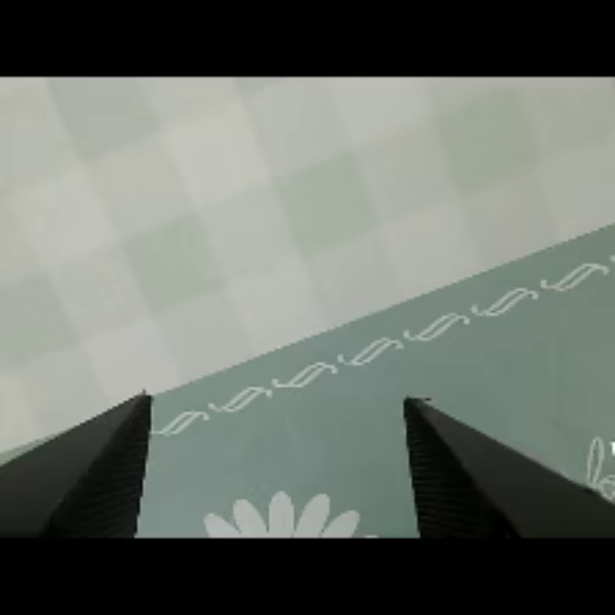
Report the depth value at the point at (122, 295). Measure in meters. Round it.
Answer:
0.32 meters
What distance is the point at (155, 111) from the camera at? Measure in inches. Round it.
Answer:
12 inches
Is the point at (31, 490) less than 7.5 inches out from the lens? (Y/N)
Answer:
Y
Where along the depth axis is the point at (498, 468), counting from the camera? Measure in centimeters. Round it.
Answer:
9 centimeters
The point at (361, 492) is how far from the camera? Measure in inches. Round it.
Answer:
14 inches
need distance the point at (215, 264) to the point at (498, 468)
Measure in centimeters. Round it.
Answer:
24 centimeters
